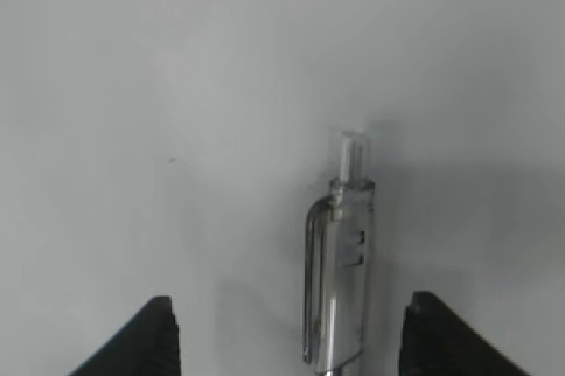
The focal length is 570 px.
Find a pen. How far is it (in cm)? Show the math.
Position in the image: (340, 218)
Opposite edges: (303, 310), (364, 315)
Size in the image = √((364 − 303)² + (315 − 310)²) = 61 px
True size ≈ 1.5 cm
Distance = focal length × true size ÷ size in the image = 570 × 1.5 ÷ 61 = 14.0 cm
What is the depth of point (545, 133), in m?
0.129
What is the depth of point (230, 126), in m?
0.140
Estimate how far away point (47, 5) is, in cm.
14.2
